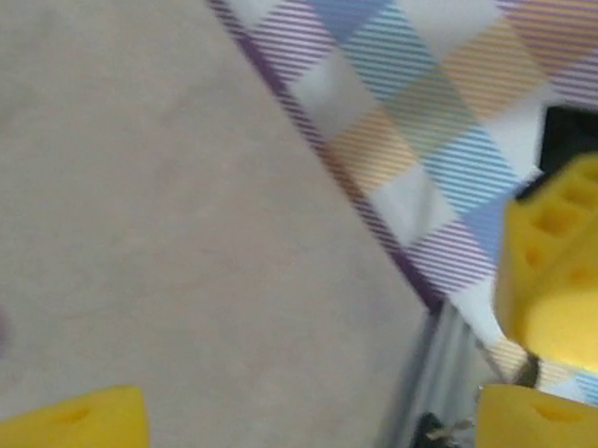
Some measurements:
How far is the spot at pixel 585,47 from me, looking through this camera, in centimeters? 60.1 centimeters.
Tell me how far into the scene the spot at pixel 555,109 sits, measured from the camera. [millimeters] 192 millimeters.
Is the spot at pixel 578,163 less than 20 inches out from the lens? Yep.
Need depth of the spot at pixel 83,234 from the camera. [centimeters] 38.2 centimeters.
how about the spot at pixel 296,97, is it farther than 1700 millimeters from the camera Nope.
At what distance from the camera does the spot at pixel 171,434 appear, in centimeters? 36.2 centimeters.
